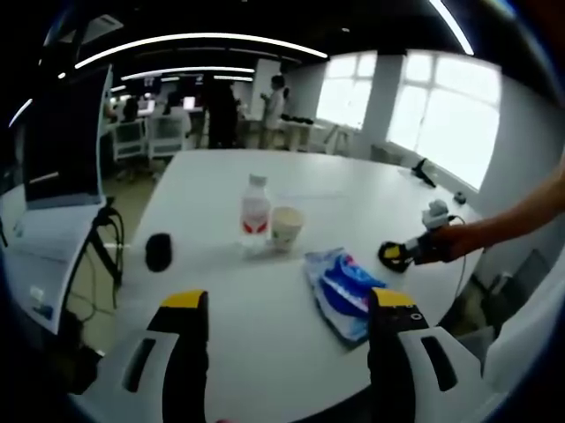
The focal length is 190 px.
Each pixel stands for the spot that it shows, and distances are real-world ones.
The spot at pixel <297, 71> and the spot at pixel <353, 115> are 3.45m apart.
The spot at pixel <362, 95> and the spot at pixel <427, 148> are 1.78m apart.
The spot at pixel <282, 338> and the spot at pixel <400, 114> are 3.26m apart.
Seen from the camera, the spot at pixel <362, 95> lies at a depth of 2.99m.
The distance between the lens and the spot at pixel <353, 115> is 3.33m.
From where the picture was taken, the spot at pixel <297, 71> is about 5.09m away.
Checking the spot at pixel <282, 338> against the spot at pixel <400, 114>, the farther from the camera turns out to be the spot at pixel <400, 114>.
